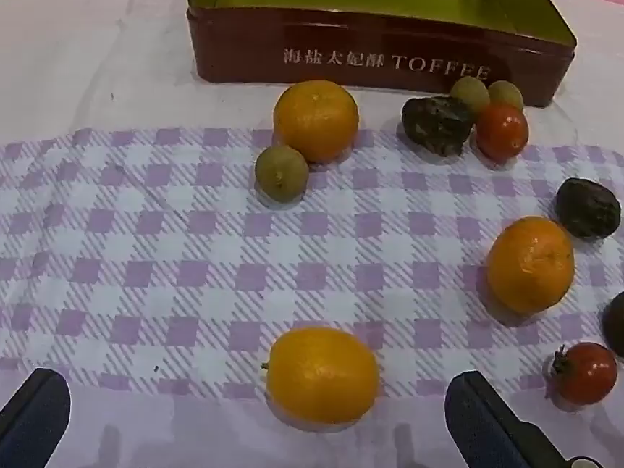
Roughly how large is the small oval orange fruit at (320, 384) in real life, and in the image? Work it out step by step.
True size ~ 3.4 cm
Edge pixels: (316, 423), (328, 327)
Size in the image = sqrt((328 - 316)**2 + (423 - 327)**2) = 97 px
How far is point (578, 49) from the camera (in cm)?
27.1
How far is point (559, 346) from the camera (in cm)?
16.6
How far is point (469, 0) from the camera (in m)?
0.30
